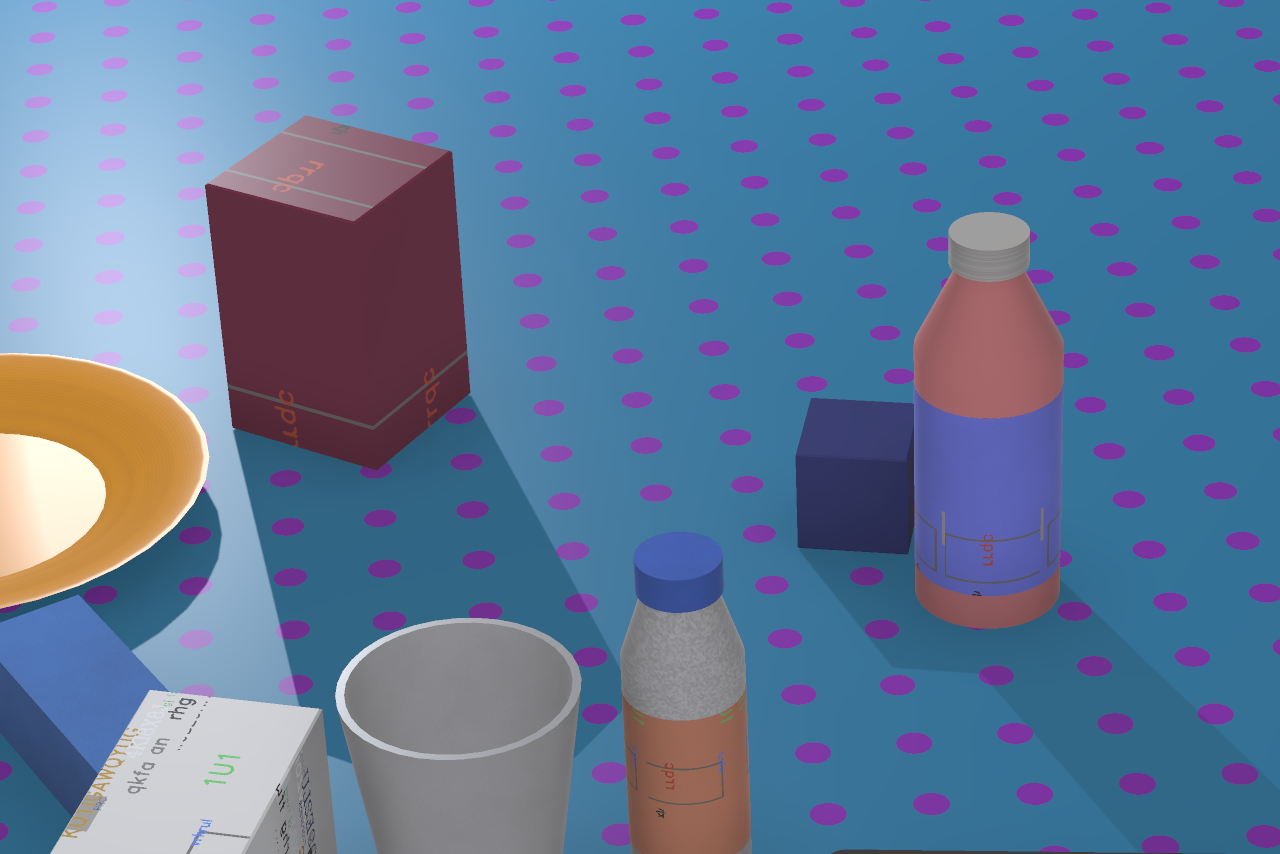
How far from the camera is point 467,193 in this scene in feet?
5.905

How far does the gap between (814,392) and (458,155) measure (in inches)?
11.15

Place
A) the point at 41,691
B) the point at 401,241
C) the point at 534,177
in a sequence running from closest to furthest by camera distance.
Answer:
the point at 41,691
the point at 401,241
the point at 534,177

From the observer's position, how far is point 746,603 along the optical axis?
1.496 m

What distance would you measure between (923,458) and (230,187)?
0.314 m

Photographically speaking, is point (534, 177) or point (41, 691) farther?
point (534, 177)

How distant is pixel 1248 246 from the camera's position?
172.4cm

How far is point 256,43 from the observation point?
1.950 metres

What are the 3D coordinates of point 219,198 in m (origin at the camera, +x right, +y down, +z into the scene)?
(-0.171, -0.093, 1.564)

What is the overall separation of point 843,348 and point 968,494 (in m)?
0.228

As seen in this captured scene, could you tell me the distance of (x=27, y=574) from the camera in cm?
152.1

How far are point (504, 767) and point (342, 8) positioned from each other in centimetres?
79.0

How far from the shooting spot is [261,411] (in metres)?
1.610

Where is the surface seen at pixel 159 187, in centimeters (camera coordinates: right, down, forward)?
(-22.7, -11.3, 181.8)

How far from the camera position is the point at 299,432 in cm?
160.4

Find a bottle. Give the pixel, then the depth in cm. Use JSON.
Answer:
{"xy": [684, 704], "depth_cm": 129.4}

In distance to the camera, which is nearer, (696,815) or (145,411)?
(696,815)

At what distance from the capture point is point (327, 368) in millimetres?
1577
